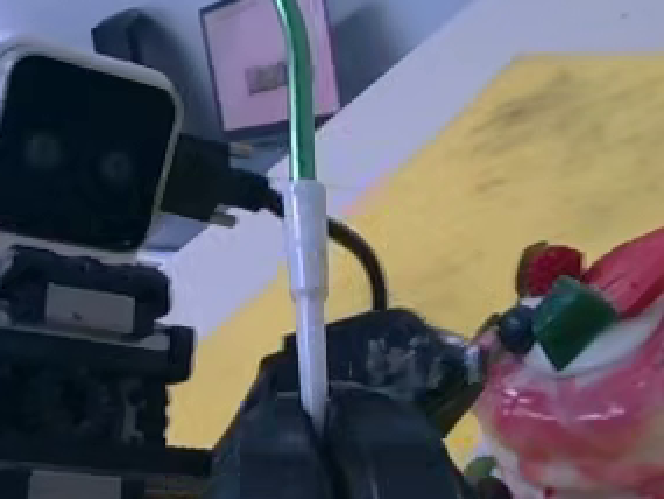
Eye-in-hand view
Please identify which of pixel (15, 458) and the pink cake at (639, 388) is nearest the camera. pixel (15, 458)
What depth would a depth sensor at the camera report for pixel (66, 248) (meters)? approx. 0.207 m
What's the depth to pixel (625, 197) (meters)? approx. 0.473 m
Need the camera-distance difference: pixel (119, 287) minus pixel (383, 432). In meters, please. approx. 0.106 m
